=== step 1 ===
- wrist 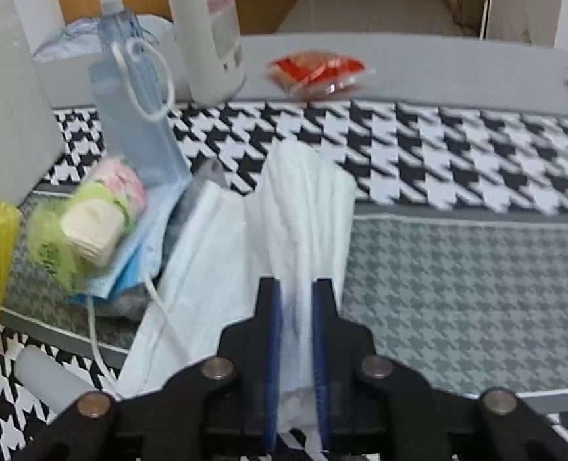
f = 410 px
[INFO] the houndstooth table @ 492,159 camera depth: 0.25 m
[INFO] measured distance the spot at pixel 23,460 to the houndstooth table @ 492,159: 0.29 m
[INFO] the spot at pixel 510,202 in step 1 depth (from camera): 0.22 m
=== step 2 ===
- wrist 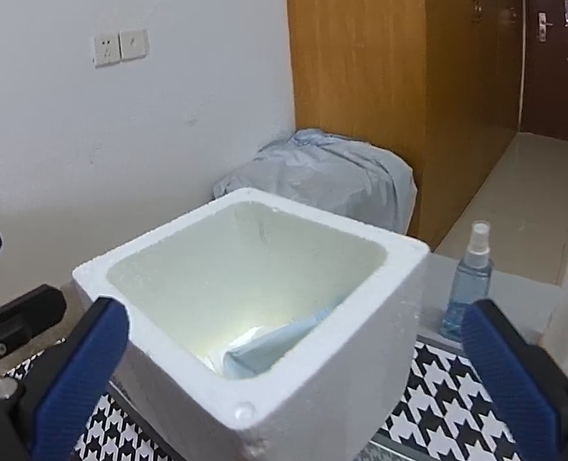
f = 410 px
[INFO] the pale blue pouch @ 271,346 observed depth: 0.30 m
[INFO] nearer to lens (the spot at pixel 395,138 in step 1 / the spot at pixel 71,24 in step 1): The spot at pixel 395,138 in step 1
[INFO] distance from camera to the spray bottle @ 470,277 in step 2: 0.34 m
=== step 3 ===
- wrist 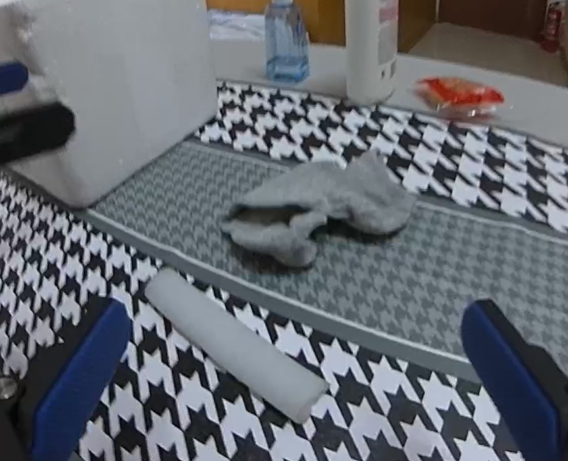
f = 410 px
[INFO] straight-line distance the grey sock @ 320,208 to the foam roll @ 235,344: 0.09 m
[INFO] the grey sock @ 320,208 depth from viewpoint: 0.23 m
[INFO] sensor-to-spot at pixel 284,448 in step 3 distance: 0.15 m
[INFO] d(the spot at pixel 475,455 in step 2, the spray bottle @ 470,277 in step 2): 0.16 m
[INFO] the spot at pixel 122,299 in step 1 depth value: 0.18 m
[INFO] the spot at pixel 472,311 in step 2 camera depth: 0.10 m
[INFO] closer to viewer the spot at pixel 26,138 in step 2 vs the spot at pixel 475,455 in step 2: The spot at pixel 475,455 in step 2
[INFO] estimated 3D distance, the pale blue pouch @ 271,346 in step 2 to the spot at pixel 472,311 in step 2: 0.22 m
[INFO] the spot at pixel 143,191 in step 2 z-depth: 1.23 m
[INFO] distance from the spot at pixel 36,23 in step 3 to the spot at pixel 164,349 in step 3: 0.20 m
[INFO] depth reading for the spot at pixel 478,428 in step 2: 0.28 m
